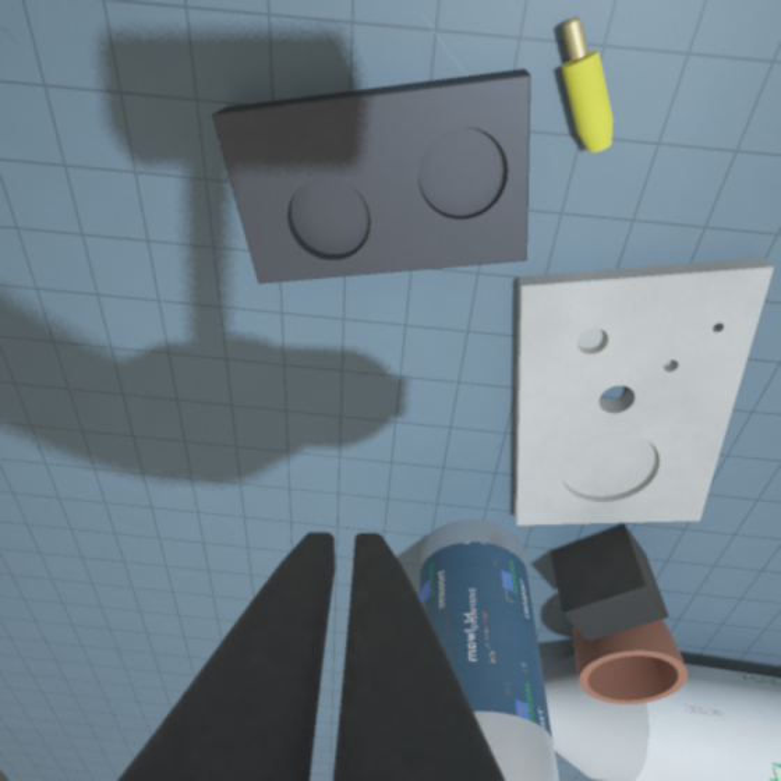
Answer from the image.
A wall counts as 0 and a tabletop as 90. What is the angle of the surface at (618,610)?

Approx. 90°.

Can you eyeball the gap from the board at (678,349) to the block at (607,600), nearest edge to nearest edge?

Approx. 1 cm.

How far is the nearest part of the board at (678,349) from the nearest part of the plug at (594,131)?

Approx. 4 cm.

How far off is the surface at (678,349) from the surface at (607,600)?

Approx. 13 cm.

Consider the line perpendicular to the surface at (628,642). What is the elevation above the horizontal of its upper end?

Approx. 1°.

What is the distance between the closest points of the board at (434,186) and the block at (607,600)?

Approx. 16 cm.

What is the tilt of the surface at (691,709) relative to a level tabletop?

Approx. 77°.

